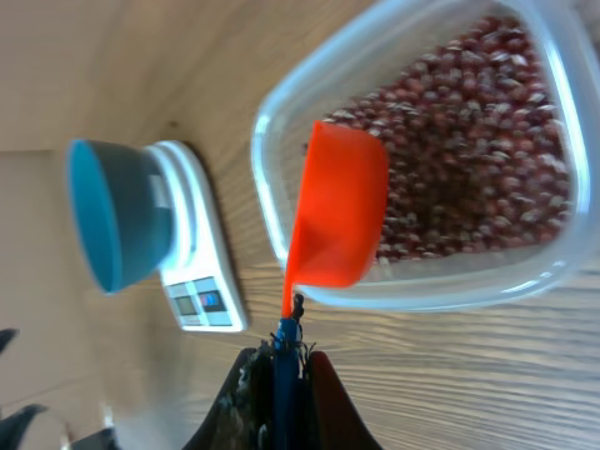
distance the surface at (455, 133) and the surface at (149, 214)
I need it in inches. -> 11.8 in or so.
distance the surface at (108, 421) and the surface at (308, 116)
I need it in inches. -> 46.1 in or so.
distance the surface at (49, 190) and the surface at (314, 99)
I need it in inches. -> 43.2 in or so.
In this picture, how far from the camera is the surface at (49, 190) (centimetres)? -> Looks like 107.0 cm.
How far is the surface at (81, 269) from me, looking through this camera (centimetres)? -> Looks like 102.3 cm.
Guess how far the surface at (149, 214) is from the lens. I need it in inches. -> It's 15.3 in away.
